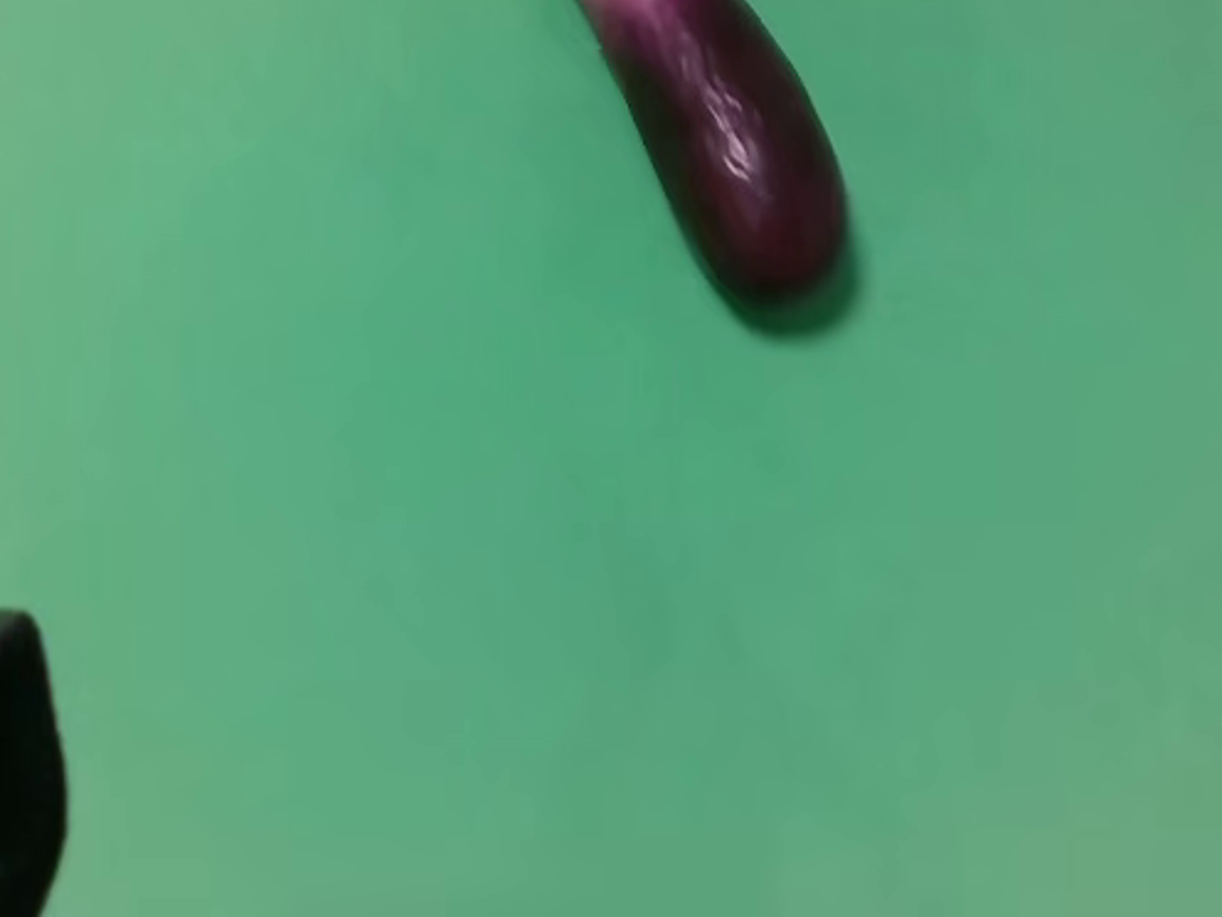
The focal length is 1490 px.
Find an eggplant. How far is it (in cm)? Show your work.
Location: (715, 97)
Edge pixels: (611, 68), (747, 3)
Size in pixels = sqrt((747 - 611)^2 + (68 - 3)^2) = 151 px
True size ≈ 3.4 cm
Depth = focal length * true size / size in pixels = 1490 * 3.4 / 151 = 33.5 cm
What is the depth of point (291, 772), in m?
0.289
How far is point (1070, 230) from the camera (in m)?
0.361
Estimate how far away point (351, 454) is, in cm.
31.8
